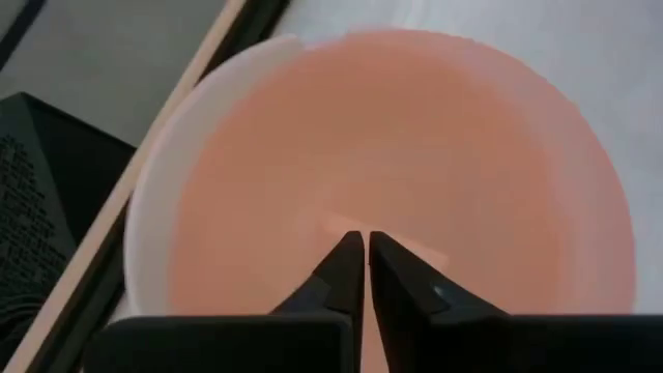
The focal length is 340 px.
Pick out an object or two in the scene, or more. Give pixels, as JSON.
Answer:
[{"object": "white bowl", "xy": [155, 197]}]

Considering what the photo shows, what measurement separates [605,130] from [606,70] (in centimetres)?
4.3

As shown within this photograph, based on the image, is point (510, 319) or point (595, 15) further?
point (595, 15)

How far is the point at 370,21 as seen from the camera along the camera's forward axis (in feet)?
0.776

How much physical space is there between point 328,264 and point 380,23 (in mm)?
210

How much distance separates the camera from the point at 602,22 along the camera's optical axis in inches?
9.02

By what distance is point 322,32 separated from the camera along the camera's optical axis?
0.237 metres

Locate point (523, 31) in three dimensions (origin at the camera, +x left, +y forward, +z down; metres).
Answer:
(-0.131, 0.229, -0.109)

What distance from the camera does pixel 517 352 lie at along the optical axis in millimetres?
36

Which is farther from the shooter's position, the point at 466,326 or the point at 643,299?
the point at 643,299

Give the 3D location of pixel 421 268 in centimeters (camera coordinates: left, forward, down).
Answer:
(-2.0, 7.7, 1.8)

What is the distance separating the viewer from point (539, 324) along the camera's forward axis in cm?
3.5

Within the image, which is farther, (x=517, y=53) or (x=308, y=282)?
(x=517, y=53)

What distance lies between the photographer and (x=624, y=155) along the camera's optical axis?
0.208m

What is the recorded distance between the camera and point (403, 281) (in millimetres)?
71

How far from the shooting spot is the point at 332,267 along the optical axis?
3.08 inches

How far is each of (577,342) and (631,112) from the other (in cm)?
25.4
